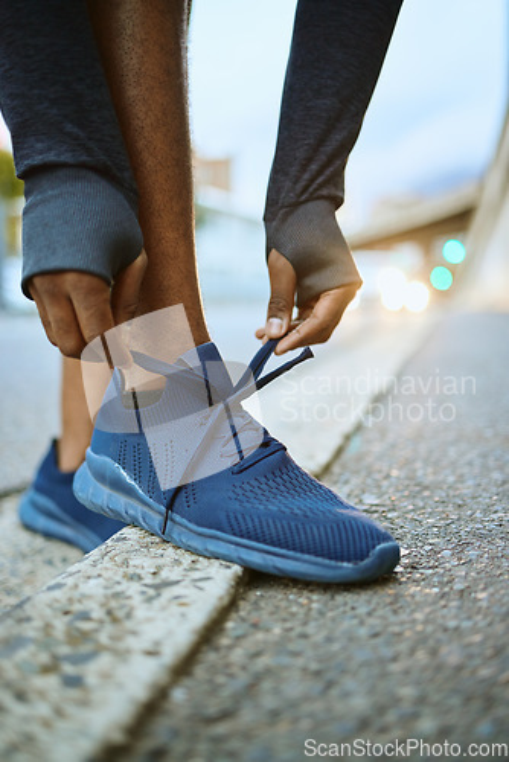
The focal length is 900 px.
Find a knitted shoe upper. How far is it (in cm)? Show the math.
Location: (250, 489)
Edge pixels: (98, 432), (390, 541)
Span in pixels = √((390 - 98)² + (541 - 432)²) = 312 px
Physical span ≈ 25.3 cm
Depth = focal length · physical span / span in pixels = 900 · 25.3 / 312 = 73.0 cm
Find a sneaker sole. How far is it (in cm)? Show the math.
Location: (211, 541)
Edge pixels: (73, 486), (387, 572)
Span in pixels = √((387 - 73)² + (572 - 486)²) = 326 px
Physical span ≈ 26.5 cm
Depth = focal length · physical span / span in pixels = 900 · 26.5 / 326 = 73.2 cm
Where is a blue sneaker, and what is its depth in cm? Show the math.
Location: (233, 493)
Edge pixels: (102, 410), (392, 569)
Span in pixels = √((392 - 102)² + (569 - 410)²) = 331 px
Physical span ≈ 27.3 cm
Depth = focal length · physical span / span in pixels = 900 · 27.3 / 331 = 74.2 cm
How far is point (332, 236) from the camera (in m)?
0.798
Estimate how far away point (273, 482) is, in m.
0.748
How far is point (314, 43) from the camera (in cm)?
79.7
